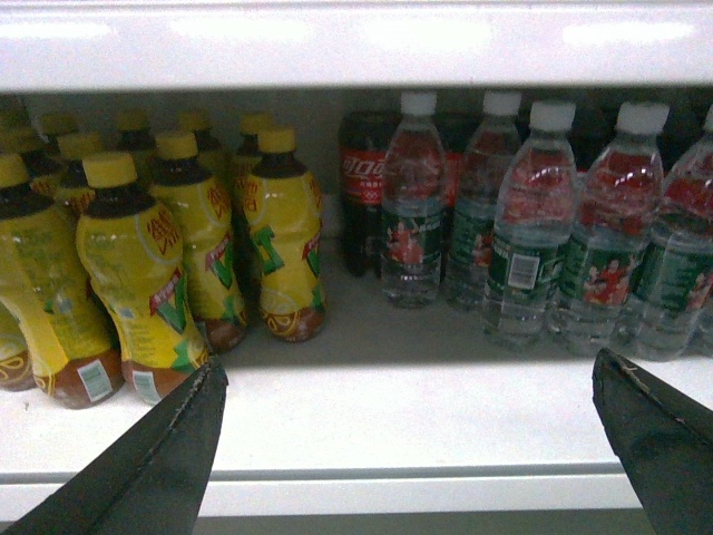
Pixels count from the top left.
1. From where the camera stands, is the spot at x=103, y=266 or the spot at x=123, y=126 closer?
spot at x=103, y=266
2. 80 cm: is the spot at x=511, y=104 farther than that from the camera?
No.
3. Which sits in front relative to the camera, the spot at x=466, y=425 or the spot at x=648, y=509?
spot at x=648, y=509
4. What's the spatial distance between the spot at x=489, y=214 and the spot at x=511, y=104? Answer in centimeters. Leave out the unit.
10.0
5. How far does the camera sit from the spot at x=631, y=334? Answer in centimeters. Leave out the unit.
42.0
